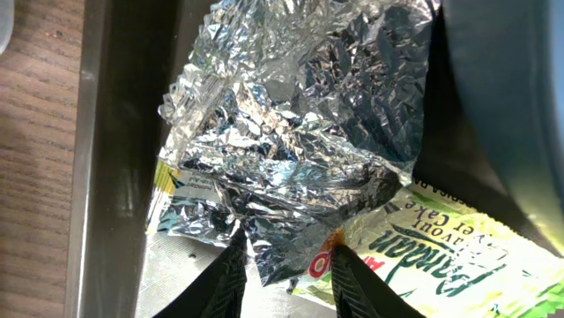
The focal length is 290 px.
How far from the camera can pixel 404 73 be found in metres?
0.067

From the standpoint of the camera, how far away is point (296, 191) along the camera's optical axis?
71 millimetres

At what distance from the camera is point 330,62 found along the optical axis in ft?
0.208

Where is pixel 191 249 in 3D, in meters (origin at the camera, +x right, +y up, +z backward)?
(-0.031, -0.030, -0.095)

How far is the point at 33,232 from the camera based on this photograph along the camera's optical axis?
0.091m

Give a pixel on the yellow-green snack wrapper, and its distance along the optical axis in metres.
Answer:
[441,256], 0.095 metres

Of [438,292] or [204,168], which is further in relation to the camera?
[438,292]

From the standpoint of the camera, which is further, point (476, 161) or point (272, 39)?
point (476, 161)

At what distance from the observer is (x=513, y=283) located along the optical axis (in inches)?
3.88

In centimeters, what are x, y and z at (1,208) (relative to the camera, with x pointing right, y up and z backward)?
(-8.7, -1.5, -8.8)

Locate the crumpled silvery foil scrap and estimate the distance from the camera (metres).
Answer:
(300, 132), 0.064 metres

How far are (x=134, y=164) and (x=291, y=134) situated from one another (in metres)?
0.050

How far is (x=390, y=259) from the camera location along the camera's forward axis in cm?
9.5

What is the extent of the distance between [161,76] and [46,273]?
7.9 centimetres

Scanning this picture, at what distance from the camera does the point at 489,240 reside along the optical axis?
0.094 m

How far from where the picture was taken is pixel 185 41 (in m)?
0.076

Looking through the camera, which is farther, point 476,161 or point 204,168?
point 476,161

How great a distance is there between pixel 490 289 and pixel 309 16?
10.8 cm
